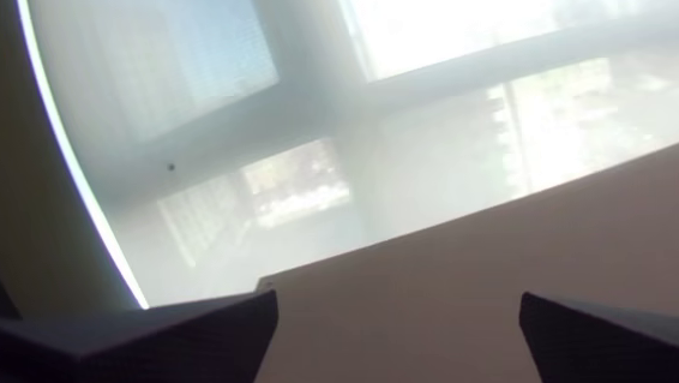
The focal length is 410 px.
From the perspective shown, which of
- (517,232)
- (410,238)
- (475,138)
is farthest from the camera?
(475,138)

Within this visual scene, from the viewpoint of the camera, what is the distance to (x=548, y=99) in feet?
2.02

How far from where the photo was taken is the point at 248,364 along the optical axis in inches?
3.65

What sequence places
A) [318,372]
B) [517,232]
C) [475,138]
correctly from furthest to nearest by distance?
1. [475,138]
2. [517,232]
3. [318,372]

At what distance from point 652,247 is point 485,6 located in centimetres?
44.4

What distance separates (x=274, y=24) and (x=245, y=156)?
229 mm

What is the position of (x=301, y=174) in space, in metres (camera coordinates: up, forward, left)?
(0.029, 0.708, 0.065)

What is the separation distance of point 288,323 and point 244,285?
13.94 inches

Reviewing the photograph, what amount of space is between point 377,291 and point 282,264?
0.34 metres

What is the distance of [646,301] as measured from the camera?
27.1 cm

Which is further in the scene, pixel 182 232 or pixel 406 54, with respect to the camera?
pixel 182 232

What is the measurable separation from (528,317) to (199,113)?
2.241ft

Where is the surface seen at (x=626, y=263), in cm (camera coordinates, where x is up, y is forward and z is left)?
(-7.0, 32.4, -27.4)

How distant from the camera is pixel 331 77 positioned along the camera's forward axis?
648mm

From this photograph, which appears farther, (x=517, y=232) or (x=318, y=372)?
(x=517, y=232)

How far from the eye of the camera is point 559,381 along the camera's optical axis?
78mm

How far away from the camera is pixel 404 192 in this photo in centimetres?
70.4

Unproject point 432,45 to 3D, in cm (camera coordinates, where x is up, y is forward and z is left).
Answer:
(23.2, 61.3, -14.2)

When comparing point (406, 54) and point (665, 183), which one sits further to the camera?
point (406, 54)

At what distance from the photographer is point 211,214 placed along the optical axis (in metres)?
0.75

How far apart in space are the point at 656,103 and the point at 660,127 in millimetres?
49

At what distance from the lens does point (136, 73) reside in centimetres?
67.5

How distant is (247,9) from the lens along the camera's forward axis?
62.2cm
